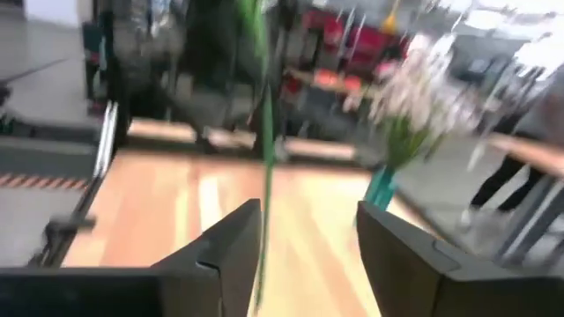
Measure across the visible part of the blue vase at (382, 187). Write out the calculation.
Real size ≈ 5.2 cm
Endpoints: (370, 183), (394, 192)
Size in the image = √((394 - 370)² + (192 - 183)²) = 26 px
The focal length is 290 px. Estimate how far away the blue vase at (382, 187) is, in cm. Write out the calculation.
Distance = focal length · real size / size in the image = 290 · 5.2 / 26 = 58.0 cm
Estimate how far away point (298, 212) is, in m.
0.626
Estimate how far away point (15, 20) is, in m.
4.928
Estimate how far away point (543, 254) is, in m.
2.352
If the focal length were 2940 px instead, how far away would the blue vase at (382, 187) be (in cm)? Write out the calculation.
Distance = focal length · real size / size in the image = 2940 · 5.2 / 26 = 588.0 cm
